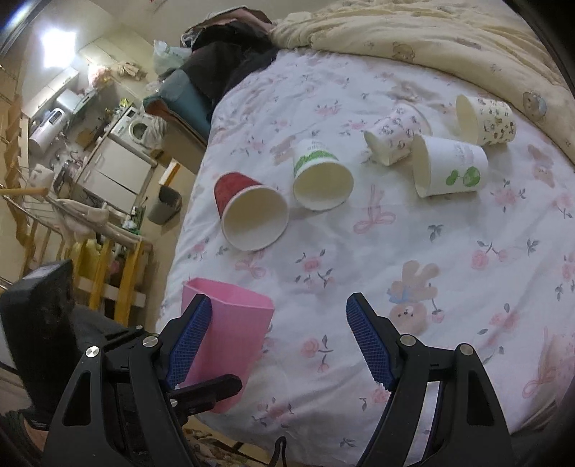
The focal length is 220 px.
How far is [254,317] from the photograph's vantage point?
0.12m

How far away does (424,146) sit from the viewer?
0.545 feet

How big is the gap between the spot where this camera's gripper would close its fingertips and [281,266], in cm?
14.4

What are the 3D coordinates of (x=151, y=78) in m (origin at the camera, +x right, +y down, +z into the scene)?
(-1.771, -2.244, 2.087)

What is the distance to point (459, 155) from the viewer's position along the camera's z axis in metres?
0.15

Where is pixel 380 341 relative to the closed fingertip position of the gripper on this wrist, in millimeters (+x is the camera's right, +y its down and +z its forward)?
(38, 2, -58)

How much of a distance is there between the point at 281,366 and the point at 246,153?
0.36 m

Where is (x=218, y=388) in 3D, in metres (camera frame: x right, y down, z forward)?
(-0.037, 0.092, 0.111)

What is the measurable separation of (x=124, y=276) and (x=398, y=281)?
1655mm

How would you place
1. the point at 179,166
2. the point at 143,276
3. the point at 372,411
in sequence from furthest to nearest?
the point at 179,166 > the point at 143,276 > the point at 372,411

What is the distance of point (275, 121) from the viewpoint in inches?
16.18

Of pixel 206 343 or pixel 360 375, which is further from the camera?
pixel 360 375

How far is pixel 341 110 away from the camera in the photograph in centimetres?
33.8

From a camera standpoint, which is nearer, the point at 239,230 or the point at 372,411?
the point at 372,411

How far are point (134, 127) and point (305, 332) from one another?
119.57 inches

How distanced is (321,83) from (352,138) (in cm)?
22.4

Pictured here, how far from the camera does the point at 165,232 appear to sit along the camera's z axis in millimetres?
1482

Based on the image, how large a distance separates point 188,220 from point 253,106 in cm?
32.8

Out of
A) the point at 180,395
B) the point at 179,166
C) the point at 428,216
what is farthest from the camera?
the point at 179,166

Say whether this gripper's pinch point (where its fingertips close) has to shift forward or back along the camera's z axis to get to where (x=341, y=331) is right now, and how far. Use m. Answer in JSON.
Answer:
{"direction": "forward", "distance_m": 0.071}

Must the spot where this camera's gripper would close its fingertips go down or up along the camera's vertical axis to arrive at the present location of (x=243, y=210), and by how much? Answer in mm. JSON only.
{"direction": "up", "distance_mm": 70}

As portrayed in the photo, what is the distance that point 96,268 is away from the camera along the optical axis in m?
1.26

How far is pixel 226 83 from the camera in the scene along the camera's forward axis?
2.233ft

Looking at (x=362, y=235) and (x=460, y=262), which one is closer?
(x=460, y=262)

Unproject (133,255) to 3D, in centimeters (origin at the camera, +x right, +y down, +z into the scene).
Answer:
(-101.2, 11.2, 131.0)

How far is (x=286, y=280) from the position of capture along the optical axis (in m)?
0.26

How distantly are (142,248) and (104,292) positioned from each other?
457 millimetres
